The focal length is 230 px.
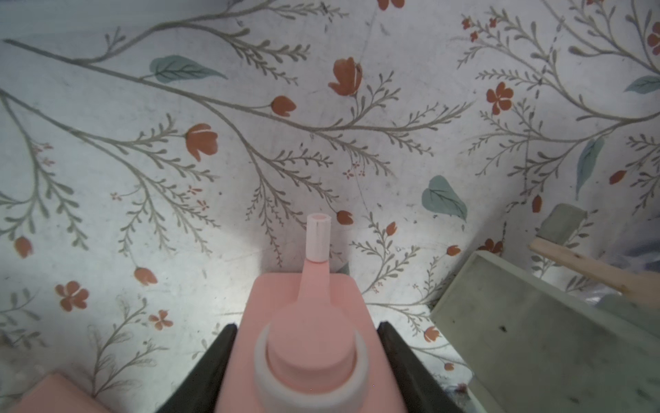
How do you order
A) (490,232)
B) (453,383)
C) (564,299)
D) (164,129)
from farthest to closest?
(490,232), (164,129), (564,299), (453,383)

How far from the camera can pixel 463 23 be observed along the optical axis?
0.11 meters

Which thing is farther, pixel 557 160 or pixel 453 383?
pixel 557 160

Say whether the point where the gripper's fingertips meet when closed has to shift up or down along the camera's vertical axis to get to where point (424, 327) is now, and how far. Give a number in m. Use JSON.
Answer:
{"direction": "down", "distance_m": 0.022}

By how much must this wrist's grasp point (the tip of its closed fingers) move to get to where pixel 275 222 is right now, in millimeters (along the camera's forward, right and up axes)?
(28, -21, 41)

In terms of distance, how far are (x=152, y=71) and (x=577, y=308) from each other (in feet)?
0.63

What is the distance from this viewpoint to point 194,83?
106 millimetres

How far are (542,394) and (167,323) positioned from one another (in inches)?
6.75

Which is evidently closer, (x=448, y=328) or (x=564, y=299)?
(x=564, y=299)

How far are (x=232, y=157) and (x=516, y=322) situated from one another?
0.14m

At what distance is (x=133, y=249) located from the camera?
121mm

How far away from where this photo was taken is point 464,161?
0.12 metres

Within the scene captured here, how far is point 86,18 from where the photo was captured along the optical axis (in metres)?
0.10

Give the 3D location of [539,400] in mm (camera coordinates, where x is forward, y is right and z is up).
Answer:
(82, 80, -65)

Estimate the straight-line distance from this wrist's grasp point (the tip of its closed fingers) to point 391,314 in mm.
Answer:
66

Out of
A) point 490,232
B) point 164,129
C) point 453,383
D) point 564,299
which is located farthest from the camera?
point 490,232

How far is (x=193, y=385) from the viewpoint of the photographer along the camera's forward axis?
0.204ft

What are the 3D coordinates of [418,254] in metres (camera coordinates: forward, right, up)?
(0.133, 0.060, -0.027)

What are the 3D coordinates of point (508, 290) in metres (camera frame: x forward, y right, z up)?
(0.107, 0.090, -0.038)

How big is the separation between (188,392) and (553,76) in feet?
0.64

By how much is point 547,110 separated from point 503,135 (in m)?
0.03

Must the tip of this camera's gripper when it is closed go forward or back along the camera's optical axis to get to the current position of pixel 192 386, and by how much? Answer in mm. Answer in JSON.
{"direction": "back", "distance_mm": 33}

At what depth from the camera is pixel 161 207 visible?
11.7cm

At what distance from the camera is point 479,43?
0.11m

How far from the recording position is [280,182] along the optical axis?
0.12 metres

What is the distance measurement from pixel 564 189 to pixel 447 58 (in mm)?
99

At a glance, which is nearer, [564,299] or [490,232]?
[564,299]
